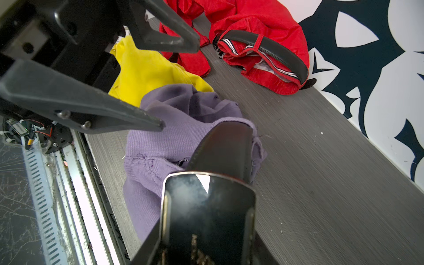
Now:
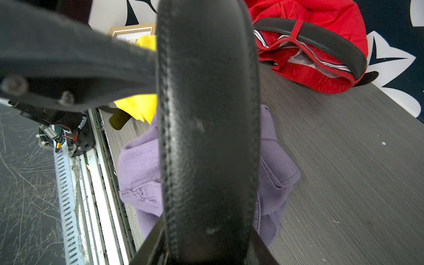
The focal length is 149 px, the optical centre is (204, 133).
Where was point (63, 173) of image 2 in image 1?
[36, 171]
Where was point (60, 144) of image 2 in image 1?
[32, 141]
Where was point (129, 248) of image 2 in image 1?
[114, 237]
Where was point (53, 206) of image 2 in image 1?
[26, 205]
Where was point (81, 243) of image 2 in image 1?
[62, 238]
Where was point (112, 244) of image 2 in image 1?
[96, 235]
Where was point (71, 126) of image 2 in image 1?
[44, 121]
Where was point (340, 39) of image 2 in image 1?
[289, 52]
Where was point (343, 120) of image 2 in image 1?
[295, 116]
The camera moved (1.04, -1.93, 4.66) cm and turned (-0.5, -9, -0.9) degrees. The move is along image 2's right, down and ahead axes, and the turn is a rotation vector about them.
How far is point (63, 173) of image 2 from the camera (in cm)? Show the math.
Same point in image 1: (36, 171)
Lens distortion: small
Corrected for the turn = (36, 171) rotated by (0.5, 9, 0.9) degrees = (81, 162)
Disparity in x = 81 − 63 = 18 px
Pixels from centre = 81 − 204 = -123 px
Depth = (focal length × move right − pixels from centre × move ahead) / disparity = (149 × 1.04 − (-123) × 4.66) / 18 = (154.96 − (-573.18)) / 18 = 728.14 / 18 = 40.5 cm
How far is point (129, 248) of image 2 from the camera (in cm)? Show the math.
Same point in image 1: (114, 237)
Lens distortion: small, but non-square pixels can throw off triangulation
Depth ≈ 32.6 cm
